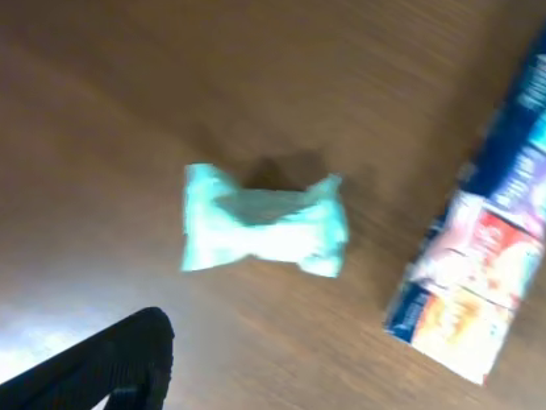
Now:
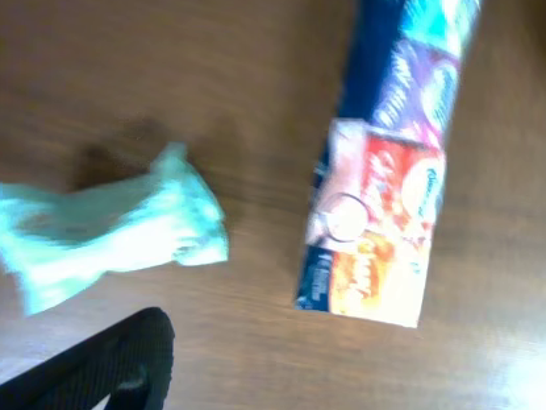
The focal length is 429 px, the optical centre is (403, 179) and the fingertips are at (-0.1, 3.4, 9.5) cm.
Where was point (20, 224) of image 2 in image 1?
[214, 198]
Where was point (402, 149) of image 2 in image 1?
[509, 229]
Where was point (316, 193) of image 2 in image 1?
[428, 243]
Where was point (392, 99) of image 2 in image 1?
[510, 188]
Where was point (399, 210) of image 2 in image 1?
[493, 276]
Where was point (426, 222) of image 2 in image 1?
[513, 293]
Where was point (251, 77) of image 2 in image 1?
[399, 142]
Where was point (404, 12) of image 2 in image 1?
[536, 125]
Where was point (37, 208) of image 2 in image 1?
[227, 191]
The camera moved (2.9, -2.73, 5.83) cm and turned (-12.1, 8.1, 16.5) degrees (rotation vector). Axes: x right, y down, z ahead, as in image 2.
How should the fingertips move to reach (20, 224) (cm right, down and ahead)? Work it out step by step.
Match in image 1: (214, 198)
Lens distortion: small
With the camera's turn undone = (214, 198) rotated by (12.1, -8.1, -16.5) degrees = (138, 172)
Shift in x = 138 - 20 = 118 px
Pixels from centre = 138 - 403 = -265 px
Depth = (focal length · move right - pixels from centre · move ahead) / shift = (429 · 2.9 - (-265) · 5.83) / 118 = (1244.1 - (-1544.95)) / 118 = 2789.05 / 118 = 23.6 cm
Right of the camera ≈ -21.4 cm
Down from the camera ≈ 2.5 cm
From the fingertips = (right, down, depth) - fingertips = (-21.4, 2.5, 23.6) - (-0.1, 3.4, 9.5) = (-21.3, -0.9, 14.1) cm
Would the fingertips close on that exact spot? no
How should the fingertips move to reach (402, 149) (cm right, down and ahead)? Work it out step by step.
Match in image 1: (509, 229)
Lens distortion: small
With the camera's turn undone = (509, 229) rotated by (12.1, -8.1, -16.5) degrees = (444, 116)
Shift in x = 444 - 402 = 42 px
Pixels from centre = 444 - 403 = 41 px
Depth = (focal length · move right - pixels from centre · move ahead) / shift = (429 · 2.9 - 41 · 5.83) / 42 = (1244.1 - 239.03) / 42 = 1005.07 / 42 = 23.9 cm
Right of the camera = (x - centre x) · depth / focal length = (402 - 403) · 23.9 / 429 = -0.1 cm
Down from the camera = (y - centre y) · depth / focal length = (149 - 179) · 23.9 / 429 = -1.7 cm
From the fingertips = (right, down, depth) - fingertips = (-0.1, -1.7, 23.9) - (-0.1, 3.4, 9.5) = (0.0, -5.1, 14.4) cm
Would the fingertips close on that exact spot? no
